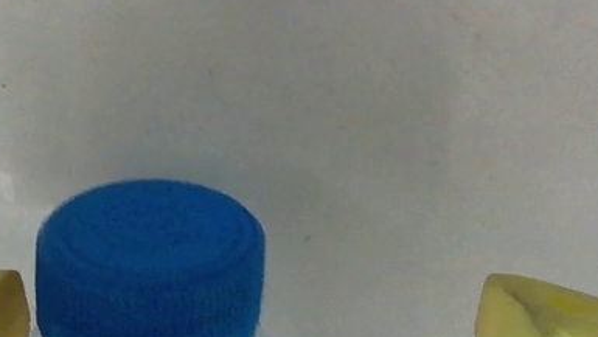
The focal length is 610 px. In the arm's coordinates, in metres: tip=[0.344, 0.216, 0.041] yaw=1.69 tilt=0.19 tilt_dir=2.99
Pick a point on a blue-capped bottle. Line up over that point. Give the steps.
Blue-capped bottle: at (148, 278)
Going straight down, the gripper lands at: (254, 302)
Error right in the picture ≈ -0.015 m
Error up in the picture ≈ 0.007 m
Picture right, in the arm's axes = (cos(yaw), sin(yaw)) = (cos(1.69), sin(1.69)) = (-0.119, 0.993)
Picture up, in the arm's axes = (-sin(yaw), cos(yaw)) = (-0.993, -0.119)
Move = error right × picture right + error up × picture up = -0.015 × (-0.119, 0.993) + 0.007 × (-0.993, -0.119) = (-0.005, -0.016) m
Target = tip + move = (0.344, 0.216) + (-0.005, -0.016) = (0.339, 0.200) m
Distance to move = √((-0.005)² + (-0.016)²) = 0.017 m
Lined up before moving (within 0.02 m)? 0.017 < 0.02, so yes
